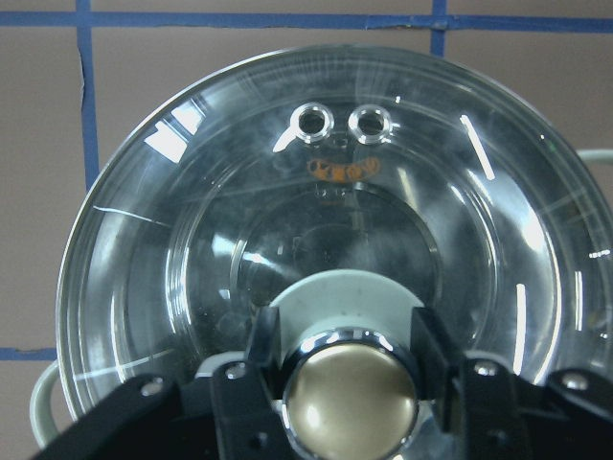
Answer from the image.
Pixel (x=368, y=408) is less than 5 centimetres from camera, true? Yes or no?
no
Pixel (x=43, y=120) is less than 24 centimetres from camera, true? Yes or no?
no
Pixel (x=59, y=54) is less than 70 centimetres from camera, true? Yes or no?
yes
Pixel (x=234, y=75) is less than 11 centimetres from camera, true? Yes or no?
no
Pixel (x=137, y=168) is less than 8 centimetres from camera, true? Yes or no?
no
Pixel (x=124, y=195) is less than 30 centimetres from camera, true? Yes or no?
yes
